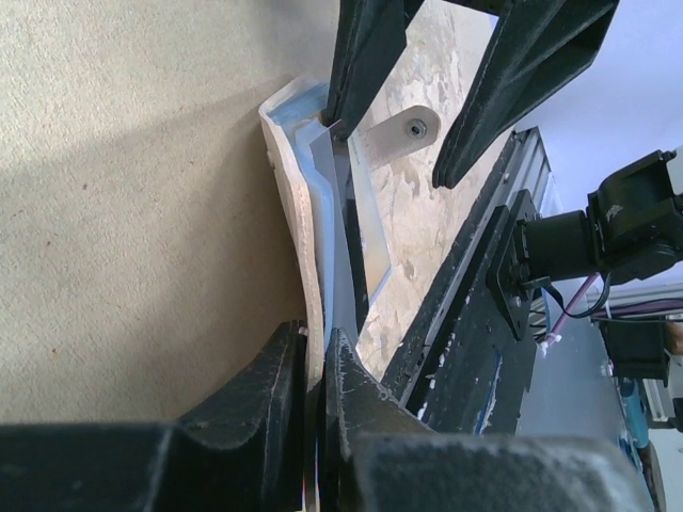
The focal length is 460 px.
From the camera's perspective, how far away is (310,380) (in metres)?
0.114

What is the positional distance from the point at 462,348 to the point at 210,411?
0.261 metres

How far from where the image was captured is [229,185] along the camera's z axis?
6.85 inches

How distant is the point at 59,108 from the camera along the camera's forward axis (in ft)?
0.417

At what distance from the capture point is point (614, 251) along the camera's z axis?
0.374m

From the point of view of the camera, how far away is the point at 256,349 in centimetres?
17.0

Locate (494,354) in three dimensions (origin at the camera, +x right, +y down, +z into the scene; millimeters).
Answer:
(119, 77, 356)

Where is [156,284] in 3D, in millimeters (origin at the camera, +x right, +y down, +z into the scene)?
(-57, 9, 141)

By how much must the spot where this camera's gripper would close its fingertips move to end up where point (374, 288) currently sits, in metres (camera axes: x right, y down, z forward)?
(0.025, -0.009, 0.089)

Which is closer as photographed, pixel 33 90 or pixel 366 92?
pixel 33 90

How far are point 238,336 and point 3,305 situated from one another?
73 mm

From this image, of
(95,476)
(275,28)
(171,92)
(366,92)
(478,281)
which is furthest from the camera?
(478,281)

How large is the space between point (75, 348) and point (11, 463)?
0.100 m

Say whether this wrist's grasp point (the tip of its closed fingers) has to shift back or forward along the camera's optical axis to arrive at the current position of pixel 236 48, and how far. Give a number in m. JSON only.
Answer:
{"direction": "forward", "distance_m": 0.043}

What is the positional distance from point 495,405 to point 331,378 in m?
0.278

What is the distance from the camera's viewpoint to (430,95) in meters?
0.363

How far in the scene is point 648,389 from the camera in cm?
126.4

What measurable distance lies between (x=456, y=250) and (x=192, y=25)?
24.0 cm

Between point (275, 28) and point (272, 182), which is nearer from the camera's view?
point (272, 182)

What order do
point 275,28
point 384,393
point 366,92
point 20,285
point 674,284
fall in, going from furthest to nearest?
point 674,284, point 275,28, point 366,92, point 20,285, point 384,393

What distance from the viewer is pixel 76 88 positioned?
0.132 metres

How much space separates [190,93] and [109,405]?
0.359 feet

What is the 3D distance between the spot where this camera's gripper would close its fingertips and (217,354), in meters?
0.035

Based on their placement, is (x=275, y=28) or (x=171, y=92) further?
(x=275, y=28)

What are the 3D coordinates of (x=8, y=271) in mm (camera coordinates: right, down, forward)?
(-81, 4, 110)

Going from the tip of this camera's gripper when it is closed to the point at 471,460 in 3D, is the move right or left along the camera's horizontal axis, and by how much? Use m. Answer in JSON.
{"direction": "right", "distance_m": 0.018}

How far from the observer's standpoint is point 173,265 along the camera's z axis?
14.8 cm
